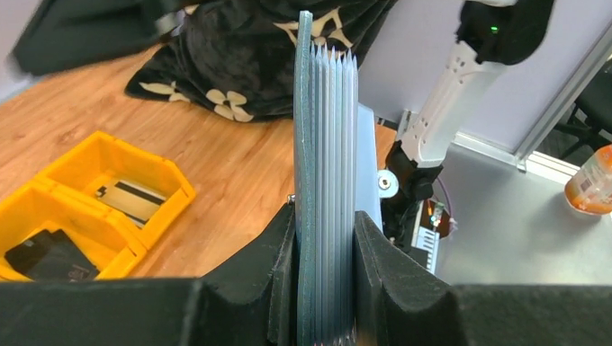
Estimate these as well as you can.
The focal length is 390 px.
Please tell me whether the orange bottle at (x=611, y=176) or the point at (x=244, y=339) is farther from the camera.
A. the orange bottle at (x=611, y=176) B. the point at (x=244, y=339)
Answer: A.
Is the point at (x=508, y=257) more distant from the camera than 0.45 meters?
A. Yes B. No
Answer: A.
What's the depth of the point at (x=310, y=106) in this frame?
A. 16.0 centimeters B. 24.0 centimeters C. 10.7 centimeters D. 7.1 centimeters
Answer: C.
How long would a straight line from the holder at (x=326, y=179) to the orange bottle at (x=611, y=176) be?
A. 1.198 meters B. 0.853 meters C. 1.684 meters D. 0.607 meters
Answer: B.
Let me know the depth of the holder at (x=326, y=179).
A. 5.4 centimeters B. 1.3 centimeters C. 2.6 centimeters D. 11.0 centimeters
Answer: D.
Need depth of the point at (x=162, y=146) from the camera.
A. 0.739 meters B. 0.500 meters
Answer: A.
